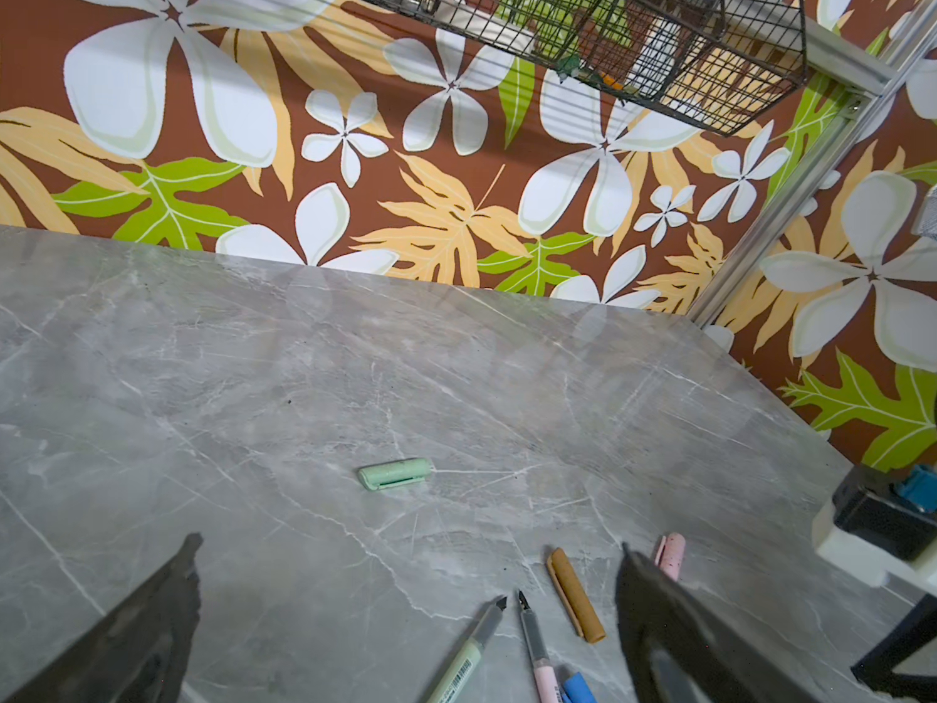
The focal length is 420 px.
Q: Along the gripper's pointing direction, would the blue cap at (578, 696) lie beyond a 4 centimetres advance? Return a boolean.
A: true
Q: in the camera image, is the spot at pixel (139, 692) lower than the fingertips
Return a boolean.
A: True.
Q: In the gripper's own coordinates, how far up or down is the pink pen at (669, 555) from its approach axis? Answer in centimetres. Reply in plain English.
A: Move the gripper 21.7 centimetres down.
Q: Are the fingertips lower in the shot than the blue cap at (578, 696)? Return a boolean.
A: False.
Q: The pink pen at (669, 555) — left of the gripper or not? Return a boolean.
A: false
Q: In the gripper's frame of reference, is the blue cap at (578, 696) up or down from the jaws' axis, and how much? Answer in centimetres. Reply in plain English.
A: Around 20.2 centimetres down, I think.
